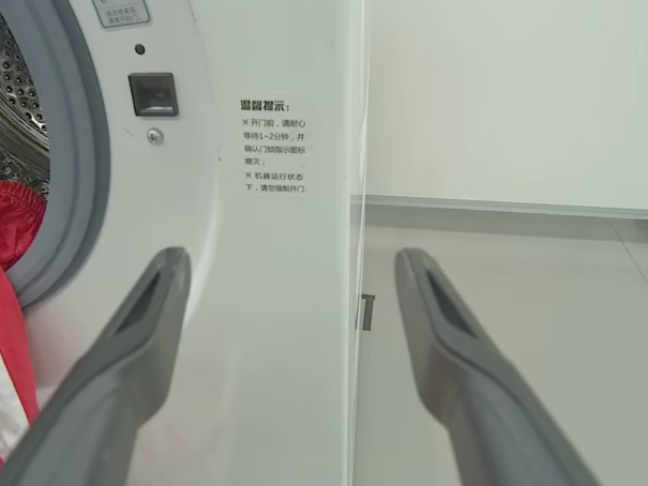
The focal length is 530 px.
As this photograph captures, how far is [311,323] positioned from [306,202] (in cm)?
7.7

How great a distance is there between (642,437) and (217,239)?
617 mm

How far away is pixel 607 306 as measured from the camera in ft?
2.80

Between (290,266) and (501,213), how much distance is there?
90.9 cm

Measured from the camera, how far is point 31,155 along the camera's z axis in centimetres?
65.7

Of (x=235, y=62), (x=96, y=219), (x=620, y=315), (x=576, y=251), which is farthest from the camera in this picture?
(x=576, y=251)

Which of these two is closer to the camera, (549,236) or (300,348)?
(300,348)

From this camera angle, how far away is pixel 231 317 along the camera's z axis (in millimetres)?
301

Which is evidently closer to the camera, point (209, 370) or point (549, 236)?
point (209, 370)

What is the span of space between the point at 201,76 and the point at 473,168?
0.75 m

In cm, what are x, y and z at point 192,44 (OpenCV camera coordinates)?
(-6.1, -9.2, 23.8)

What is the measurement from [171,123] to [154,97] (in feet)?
0.05

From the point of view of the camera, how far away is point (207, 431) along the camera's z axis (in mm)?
361

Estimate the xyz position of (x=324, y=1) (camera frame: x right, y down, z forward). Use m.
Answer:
(-0.001, -0.097, 0.213)

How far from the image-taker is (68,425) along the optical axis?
65mm

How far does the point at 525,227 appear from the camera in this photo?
1059 mm

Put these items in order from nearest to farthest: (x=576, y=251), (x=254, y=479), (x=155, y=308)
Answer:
1. (x=155, y=308)
2. (x=254, y=479)
3. (x=576, y=251)

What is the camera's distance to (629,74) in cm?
83.1

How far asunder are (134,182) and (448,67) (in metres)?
0.68

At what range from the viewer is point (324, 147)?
24.5 cm

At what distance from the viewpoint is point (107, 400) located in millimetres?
70

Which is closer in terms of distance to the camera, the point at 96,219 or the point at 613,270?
the point at 96,219

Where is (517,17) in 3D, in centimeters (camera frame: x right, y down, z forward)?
(28.0, -33.0, 80.0)
